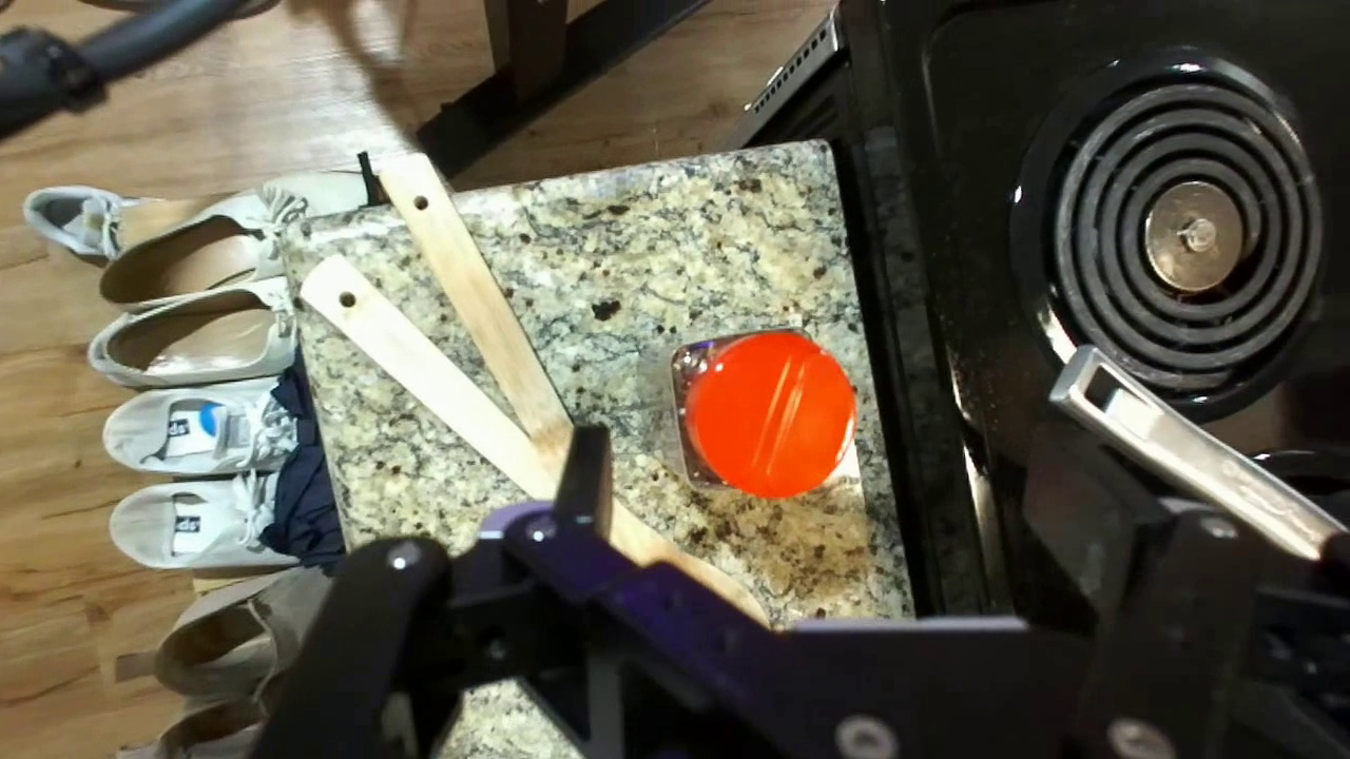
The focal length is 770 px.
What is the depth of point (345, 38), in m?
1.188
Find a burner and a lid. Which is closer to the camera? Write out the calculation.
Burner: at (1196, 234), depth ≈ 37.3 cm
Lid: at (770, 415), depth ≈ 25.4 cm
Compare the depths: 25.4 < 37.3
Closer: lid
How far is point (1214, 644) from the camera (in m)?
0.085
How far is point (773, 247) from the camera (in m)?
0.405
